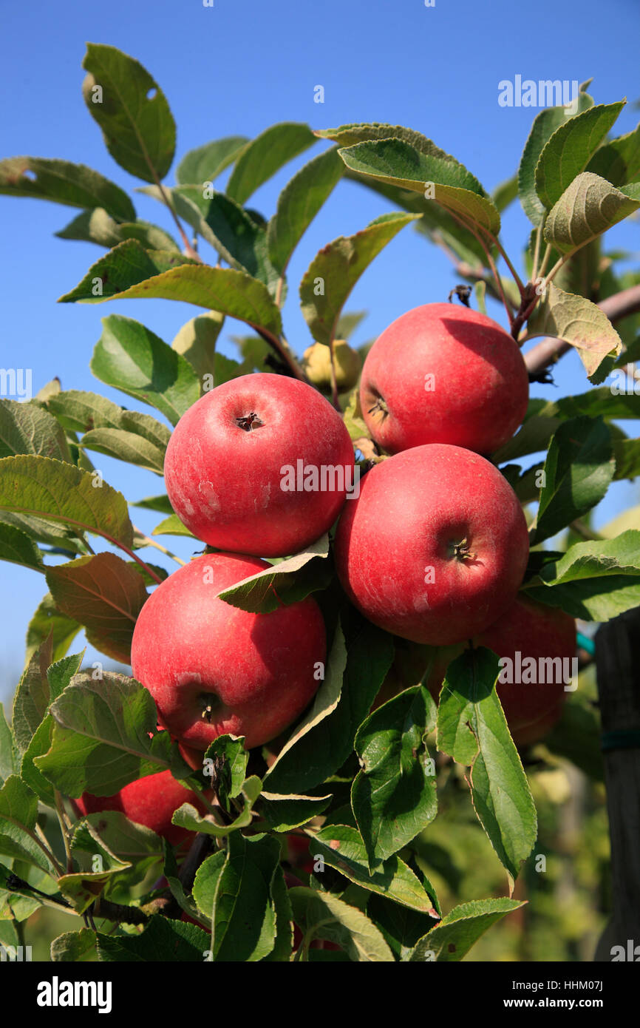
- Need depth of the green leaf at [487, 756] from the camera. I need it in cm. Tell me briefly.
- The camera is 43.5 centimetres from the green leaf at [487, 756].
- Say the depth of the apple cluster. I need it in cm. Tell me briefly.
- Its depth is about 43.4 centimetres.
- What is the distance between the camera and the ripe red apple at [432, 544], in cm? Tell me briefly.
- 43.3 centimetres from the camera.
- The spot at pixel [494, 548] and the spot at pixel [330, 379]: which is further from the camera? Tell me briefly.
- The spot at pixel [330, 379] is further away.
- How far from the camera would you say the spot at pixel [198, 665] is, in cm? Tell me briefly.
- 42.8 centimetres.
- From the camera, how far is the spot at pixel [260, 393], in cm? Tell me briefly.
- Depth: 44.9 centimetres.
